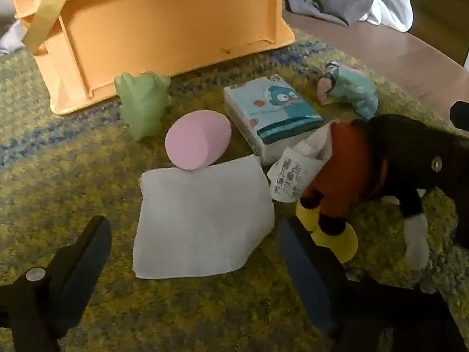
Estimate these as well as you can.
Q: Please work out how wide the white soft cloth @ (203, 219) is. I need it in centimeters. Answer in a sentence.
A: Side to side, the width of the white soft cloth @ (203, 219) is about 7.9 cm.
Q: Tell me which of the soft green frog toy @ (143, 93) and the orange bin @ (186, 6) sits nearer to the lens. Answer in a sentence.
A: Comparing the soft green frog toy @ (143, 93) and the orange bin @ (186, 6), the smaller distance from the camera belongs to the soft green frog toy.
